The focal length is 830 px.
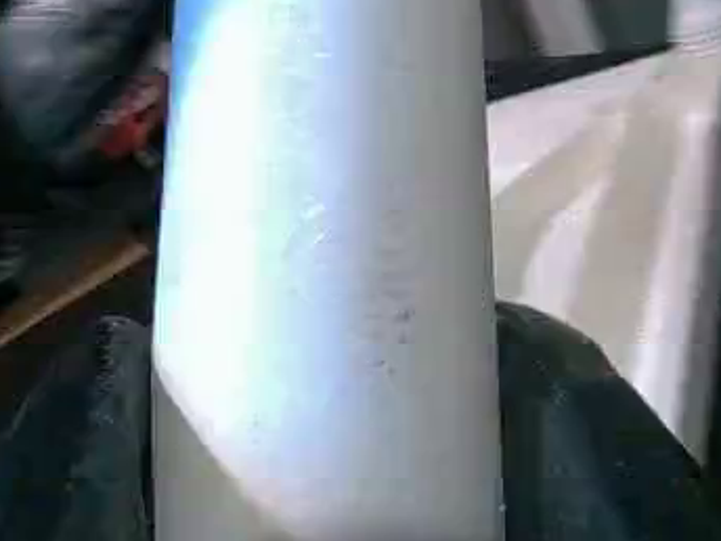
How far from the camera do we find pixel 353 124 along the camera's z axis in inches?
3.52

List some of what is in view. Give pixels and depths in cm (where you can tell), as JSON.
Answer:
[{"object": "white ribbed tabletop", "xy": [606, 223]}, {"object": "long white tubular plastic leg", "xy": [328, 258], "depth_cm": 8.5}]

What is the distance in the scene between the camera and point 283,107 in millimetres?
90

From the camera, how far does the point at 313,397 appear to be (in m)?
0.081

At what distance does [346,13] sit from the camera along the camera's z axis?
93 millimetres

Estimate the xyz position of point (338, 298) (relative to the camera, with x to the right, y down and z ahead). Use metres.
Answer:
(-0.002, 0.003, 0.084)

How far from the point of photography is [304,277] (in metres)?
0.084

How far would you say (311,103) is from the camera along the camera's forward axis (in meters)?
0.090

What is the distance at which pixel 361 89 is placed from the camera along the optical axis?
0.091 metres

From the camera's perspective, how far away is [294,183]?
0.087m
